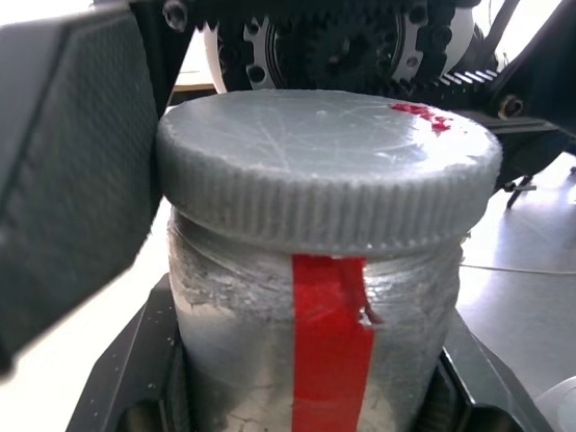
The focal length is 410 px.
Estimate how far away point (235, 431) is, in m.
0.065
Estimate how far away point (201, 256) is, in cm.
5.7
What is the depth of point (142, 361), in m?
0.062
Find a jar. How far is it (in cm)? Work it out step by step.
Pixel: (325, 386)
Opposite edges: (174, 295), (456, 295)
Size in pixels = 456 - 174 = 282 px
Real size ~ 4.2 cm
Distance = focal length * real size / size in pixels = 410 * 4.2 / 282 = 6.1 cm
